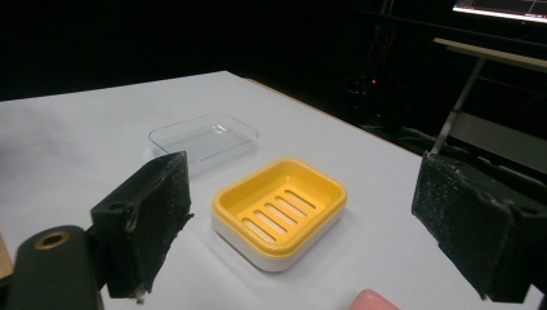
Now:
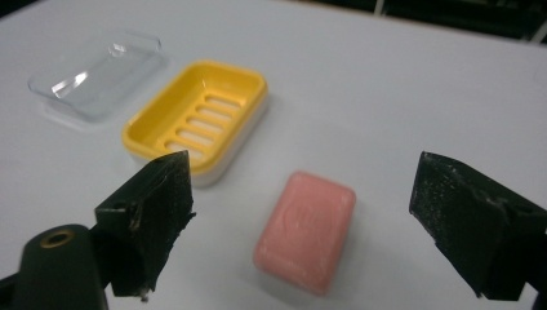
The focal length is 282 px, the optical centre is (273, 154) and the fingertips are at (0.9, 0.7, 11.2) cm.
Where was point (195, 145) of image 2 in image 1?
[269, 229]
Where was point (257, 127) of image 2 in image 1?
[326, 233]
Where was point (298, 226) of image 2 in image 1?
out of view
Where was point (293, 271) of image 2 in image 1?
out of view
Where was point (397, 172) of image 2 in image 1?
out of view
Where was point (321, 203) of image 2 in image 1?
out of view
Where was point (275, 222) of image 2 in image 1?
out of view
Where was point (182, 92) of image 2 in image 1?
[267, 180]
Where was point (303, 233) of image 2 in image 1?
out of view
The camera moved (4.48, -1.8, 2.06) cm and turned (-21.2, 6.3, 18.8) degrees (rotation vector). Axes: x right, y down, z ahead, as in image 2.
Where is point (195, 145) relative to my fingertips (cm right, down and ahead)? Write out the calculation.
Match in image 1: (269, 229)
Lens distortion: small
With the camera's turn undone = (269, 229) rotated by (21.2, -6.3, -18.8) degrees = (246, 127)
Disparity in x = 246 − 195 = 51 px
Pixels from centre = 246 − 273 = -27 px
Depth = (focal length × move right − pixels from centre × move ahead) ÷ disparity = (282 × 4.48 − (-27) × 2.06) ÷ 51 = (1263.36 − (-55.62)) ÷ 51 = 1318.98 ÷ 51 = 25.9 cm
Right of the camera = (x − centre x) × depth ÷ focal length = (195 − 273) × 25.9 ÷ 282 = -7.2 cm
Down from the camera = (y − centre y) × depth ÷ focal length = (145 − 154) × 25.9 ÷ 282 = -0.8 cm
From the fingertips = (right, down, depth) − fingertips = (-7.2, -0.8, 25.9) − (0.9, 0.7, 11.2) = (-8.1, -1.5, 14.7) cm
Between the fingers? no
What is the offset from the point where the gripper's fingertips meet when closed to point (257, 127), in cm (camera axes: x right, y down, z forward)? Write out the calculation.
Match in image 1: (326, 233)
Lens distortion: small
With the camera's turn undone = (326, 233) rotated by (21.2, -6.3, -18.8) degrees = (299, 113)
Disparity in x = 299 − 257 = 42 px
Pixels from centre = 299 − 273 = 26 px
Depth = (focal length × move right − pixels from centre × move ahead) ÷ disparity = (282 × 4.48 − 26 × 2.06) ÷ 42 = (1263.36 − 53.56) ÷ 42 = 1209.8 ÷ 42 = 28.8 cm
Right of the camera = (x − centre x) × depth ÷ focal length = (257 − 273) × 28.8 ÷ 282 = -1.6 cm
Down from the camera = (y − centre y) × depth ÷ focal length = (127 − 154) × 28.8 ÷ 282 = -2.8 cm
From the fingertips = (right, down, depth) − fingertips = (-1.6, -2.8, 28.8) − (0.9, 0.7, 11.2) = (-2.5, -3.5, 17.6) cm
Between the fingers? no
